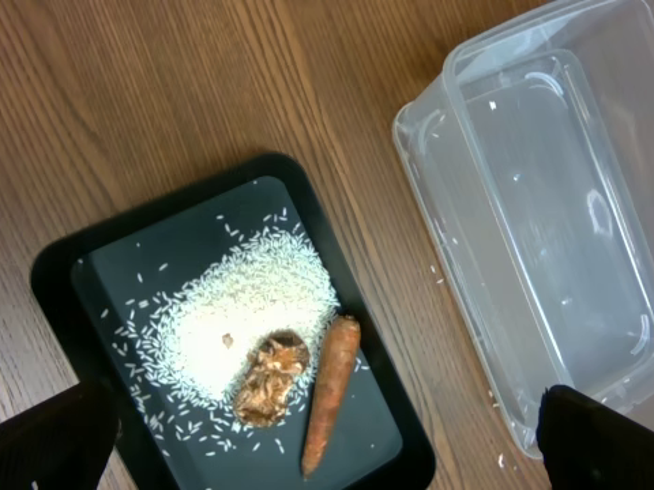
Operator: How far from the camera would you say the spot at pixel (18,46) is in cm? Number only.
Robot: 30.4
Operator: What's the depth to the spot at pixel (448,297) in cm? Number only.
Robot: 36.9
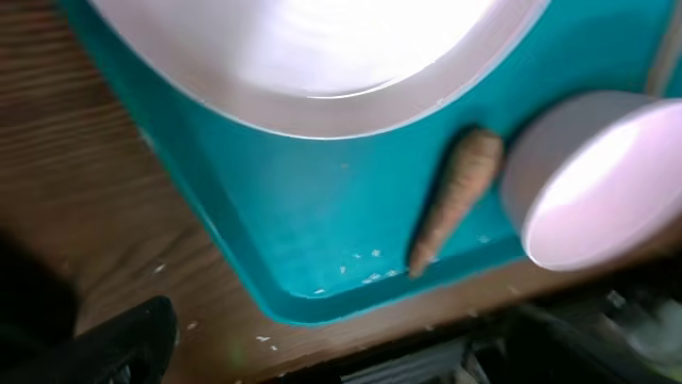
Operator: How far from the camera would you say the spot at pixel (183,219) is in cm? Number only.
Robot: 19.9
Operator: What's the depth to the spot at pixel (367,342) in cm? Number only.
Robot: 33.1
